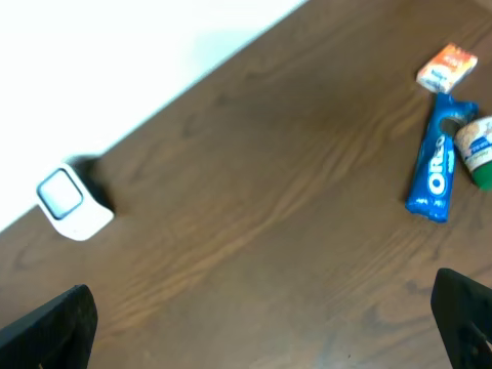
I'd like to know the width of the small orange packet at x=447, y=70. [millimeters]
approximately 55 mm
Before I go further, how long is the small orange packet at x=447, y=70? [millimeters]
approximately 81 mm
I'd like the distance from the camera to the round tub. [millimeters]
approximately 450 mm
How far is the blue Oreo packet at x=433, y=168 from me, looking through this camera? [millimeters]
approximately 474 mm
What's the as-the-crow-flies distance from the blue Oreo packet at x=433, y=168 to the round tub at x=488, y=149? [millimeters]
approximately 73 mm
